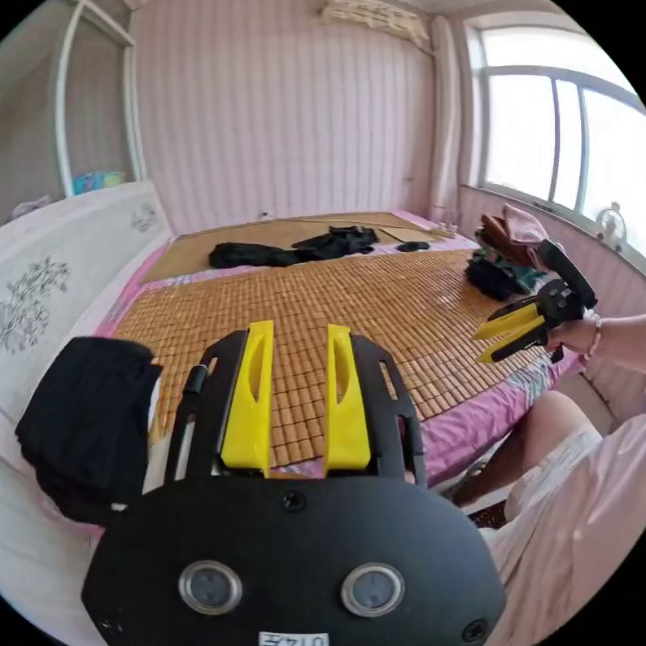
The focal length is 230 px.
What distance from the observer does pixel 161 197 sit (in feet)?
5.17

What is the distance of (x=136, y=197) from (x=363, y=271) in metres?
1.71

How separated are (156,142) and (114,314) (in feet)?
5.38

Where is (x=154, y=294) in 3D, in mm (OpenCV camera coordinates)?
(-843, -142, 954)

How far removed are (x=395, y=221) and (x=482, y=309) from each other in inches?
55.60

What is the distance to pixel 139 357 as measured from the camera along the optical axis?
34.8 cm

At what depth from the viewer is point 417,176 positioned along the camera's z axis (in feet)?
7.30

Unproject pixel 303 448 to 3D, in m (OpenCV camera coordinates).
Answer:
(-0.036, 0.264, 0.439)

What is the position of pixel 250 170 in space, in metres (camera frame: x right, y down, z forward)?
(-0.626, -1.388, 1.738)

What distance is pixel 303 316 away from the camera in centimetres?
80.3

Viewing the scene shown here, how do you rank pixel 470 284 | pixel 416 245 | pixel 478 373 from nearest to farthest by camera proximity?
pixel 478 373 < pixel 470 284 < pixel 416 245

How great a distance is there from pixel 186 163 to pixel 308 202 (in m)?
1.23

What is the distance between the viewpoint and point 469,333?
0.73 metres

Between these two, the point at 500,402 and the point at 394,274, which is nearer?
the point at 500,402

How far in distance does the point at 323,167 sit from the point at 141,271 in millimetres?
1841

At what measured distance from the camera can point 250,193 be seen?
187.1 centimetres

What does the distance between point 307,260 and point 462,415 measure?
3.303 feet

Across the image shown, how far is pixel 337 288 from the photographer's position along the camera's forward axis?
3.177ft

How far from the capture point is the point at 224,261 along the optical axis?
1177mm

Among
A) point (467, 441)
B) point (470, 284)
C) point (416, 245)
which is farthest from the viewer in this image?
point (416, 245)

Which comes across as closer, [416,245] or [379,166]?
[416,245]

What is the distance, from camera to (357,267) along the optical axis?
113.8cm
